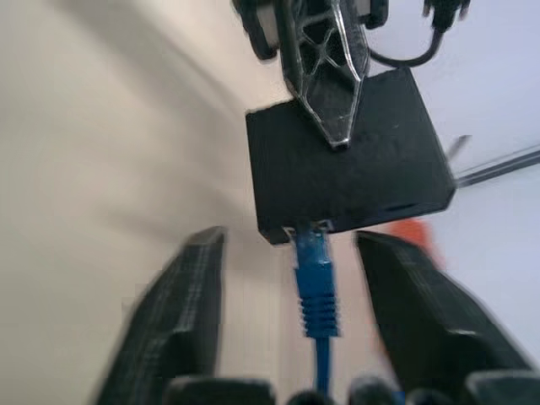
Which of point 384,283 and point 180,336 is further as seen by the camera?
point 384,283

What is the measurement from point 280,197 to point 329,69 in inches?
1.83

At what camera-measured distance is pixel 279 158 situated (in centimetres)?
11.4

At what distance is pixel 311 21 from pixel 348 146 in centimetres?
4.8

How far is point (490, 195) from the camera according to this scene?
707 millimetres

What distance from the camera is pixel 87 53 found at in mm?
229

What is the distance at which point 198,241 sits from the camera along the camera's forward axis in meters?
0.09

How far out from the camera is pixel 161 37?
11.77 inches

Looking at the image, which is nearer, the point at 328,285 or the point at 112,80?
the point at 328,285

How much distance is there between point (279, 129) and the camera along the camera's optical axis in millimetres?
116

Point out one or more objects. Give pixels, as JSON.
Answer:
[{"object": "blue Ethernet cable", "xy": [314, 291]}]

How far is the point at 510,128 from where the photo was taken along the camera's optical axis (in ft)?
2.39

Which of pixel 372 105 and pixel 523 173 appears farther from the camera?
pixel 523 173

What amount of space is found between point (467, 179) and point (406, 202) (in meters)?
0.77

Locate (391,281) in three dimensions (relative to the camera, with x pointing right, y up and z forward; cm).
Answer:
(3.0, -1.9, 7.9)

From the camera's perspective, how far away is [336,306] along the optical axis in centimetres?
8.8

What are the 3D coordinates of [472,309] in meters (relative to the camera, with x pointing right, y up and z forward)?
(0.040, -0.021, 0.064)

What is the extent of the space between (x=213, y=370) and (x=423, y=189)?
0.08 m
